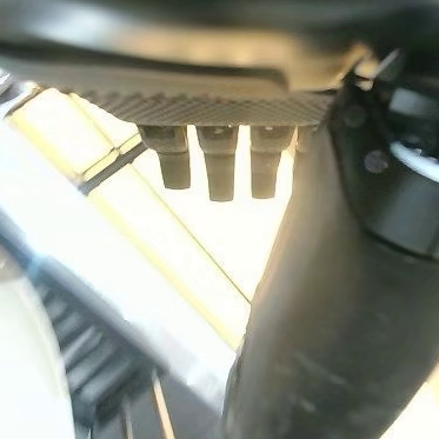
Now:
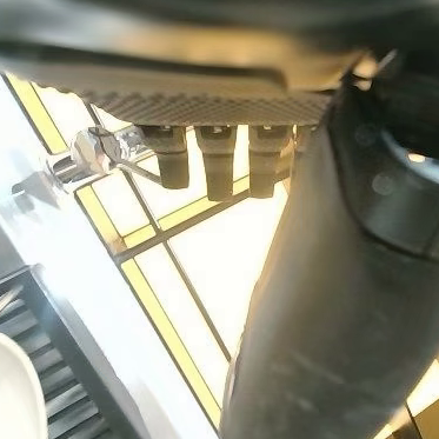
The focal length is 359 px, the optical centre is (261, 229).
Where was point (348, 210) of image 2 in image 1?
on the gripper
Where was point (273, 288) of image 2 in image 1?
on the gripper
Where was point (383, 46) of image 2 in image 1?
on the gripper
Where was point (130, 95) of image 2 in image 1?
on the gripper
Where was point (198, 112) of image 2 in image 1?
on the gripper
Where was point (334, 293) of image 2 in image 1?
on the gripper
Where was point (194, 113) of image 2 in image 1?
on the gripper
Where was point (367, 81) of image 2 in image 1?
on the gripper
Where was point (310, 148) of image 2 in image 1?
on the gripper
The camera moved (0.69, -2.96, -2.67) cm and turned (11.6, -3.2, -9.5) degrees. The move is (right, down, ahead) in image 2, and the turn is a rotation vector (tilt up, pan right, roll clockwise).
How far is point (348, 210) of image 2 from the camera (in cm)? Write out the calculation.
Match in image 1: it moves with the camera, so can't triangulate
Estimated depth: about 5.4 cm
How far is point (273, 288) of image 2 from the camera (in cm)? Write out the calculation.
Match in image 1: it moves with the camera, so can't triangulate
Estimated depth: about 7.0 cm
